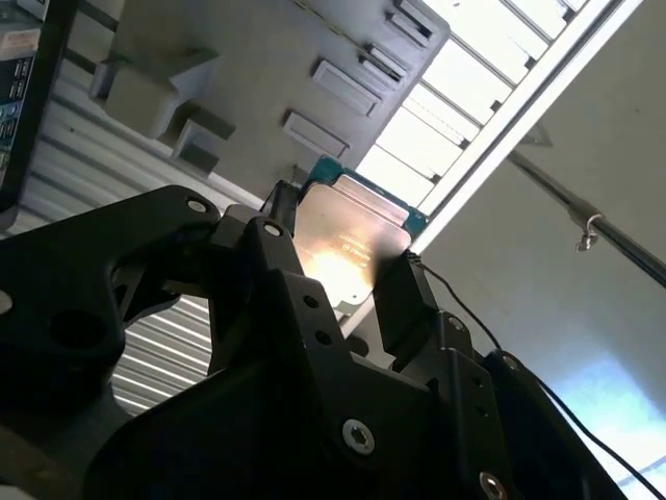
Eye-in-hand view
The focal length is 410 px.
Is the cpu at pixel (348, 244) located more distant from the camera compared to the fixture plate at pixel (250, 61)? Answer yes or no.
No
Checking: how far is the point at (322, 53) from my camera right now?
Around 0.324m.
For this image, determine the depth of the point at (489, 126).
Close to 0.362m.
